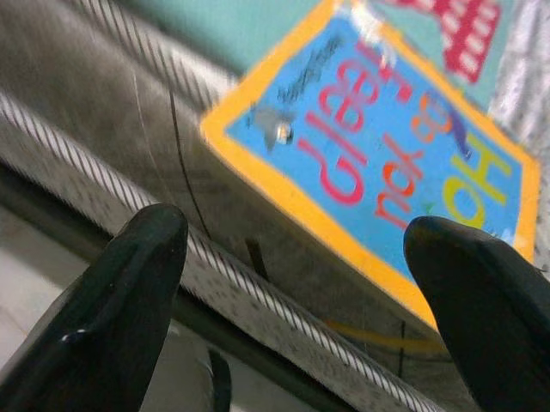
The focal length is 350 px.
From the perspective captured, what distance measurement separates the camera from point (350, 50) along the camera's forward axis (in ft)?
0.620

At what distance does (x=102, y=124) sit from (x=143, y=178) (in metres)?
0.033

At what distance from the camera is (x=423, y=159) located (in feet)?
0.608

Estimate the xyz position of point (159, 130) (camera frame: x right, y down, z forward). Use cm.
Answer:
(-5.7, -3.5, 16.6)

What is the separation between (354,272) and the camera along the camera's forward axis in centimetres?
15.0

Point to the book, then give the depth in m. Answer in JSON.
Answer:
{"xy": [387, 162], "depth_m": 0.173}

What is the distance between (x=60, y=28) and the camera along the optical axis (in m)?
0.157

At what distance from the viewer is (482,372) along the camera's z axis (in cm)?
7.0

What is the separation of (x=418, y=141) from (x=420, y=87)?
0.040 metres

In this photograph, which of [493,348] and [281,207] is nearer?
[493,348]

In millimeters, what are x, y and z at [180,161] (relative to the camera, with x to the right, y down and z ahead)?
(-48, -21, 171)

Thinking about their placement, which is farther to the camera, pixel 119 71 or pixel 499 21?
pixel 499 21

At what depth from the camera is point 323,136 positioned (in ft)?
0.529

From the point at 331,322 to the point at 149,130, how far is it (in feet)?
0.483

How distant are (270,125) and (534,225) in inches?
6.88

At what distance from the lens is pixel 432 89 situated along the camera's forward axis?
0.210 m

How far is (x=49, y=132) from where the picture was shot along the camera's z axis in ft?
0.647

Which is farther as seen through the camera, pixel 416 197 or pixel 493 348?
pixel 416 197
